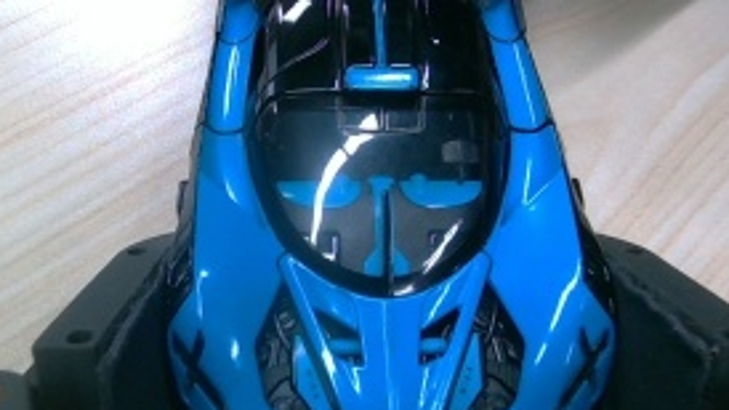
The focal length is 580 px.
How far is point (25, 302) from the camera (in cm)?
11.1
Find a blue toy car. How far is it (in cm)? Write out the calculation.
Location: (395, 328)
Opposite edges: (179, 230), (589, 230)
Apparent span = 589 − 179 = 410 px
Physical span ≈ 5.8 cm
Distance = focal length × physical span ÷ apparent span = 580 × 5.8 ÷ 410 = 8.2 cm
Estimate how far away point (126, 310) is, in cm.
7.1
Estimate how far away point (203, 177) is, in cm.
8.5
